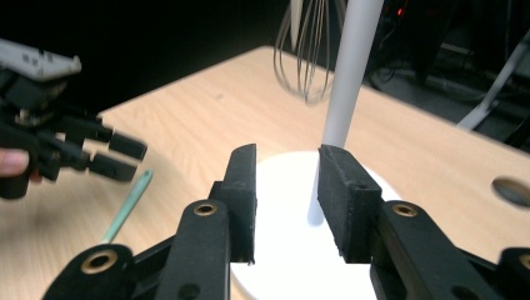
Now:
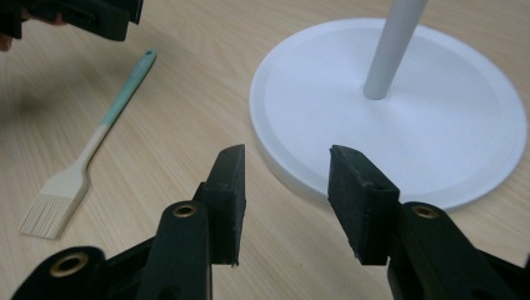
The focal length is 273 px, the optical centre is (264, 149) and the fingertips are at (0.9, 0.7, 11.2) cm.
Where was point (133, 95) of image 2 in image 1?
[132, 210]
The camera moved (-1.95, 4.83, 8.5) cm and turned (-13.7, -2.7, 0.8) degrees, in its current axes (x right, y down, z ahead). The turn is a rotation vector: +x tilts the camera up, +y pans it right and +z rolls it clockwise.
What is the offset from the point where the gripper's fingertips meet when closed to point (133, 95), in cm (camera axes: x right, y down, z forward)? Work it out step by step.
Match in image 1: (132, 210)
Lens distortion: small
With the camera's turn undone = (132, 210) rotated by (13.7, 2.7, -0.8) degrees = (151, 145)
Parallax in y = 145 - 95 = 50 px
Pixels from centre = 145 - 149 = -4 px
Depth = (focal length · move down - pixels from centre · move ahead) / parallax = (273 · 4.83 - (-4) · 8.5) / 50 = (1318.59 - (-34)) / 50 = 1352.59 / 50 = 27.1 cm
Right of the camera ≈ -13.1 cm
Down from the camera ≈ -5.4 cm
From the fingertips = (right, down, depth) - fingertips = (-13.1, -5.4, 27.1) - (0.9, 0.7, 11.2) = (-14.0, -6.1, 15.9) cm
Between the fingers? no
